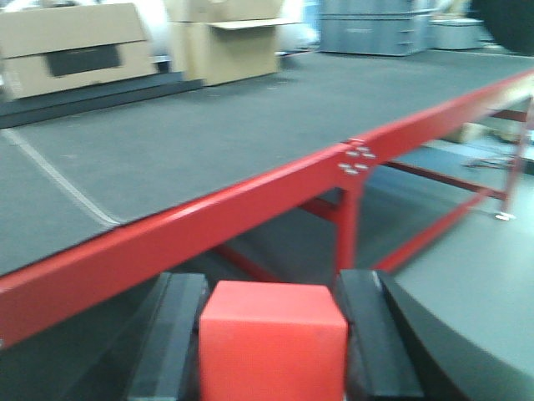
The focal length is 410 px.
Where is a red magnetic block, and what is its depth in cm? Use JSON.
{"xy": [273, 338], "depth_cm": 9.4}
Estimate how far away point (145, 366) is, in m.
0.080
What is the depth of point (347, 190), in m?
1.067
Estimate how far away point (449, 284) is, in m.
1.709
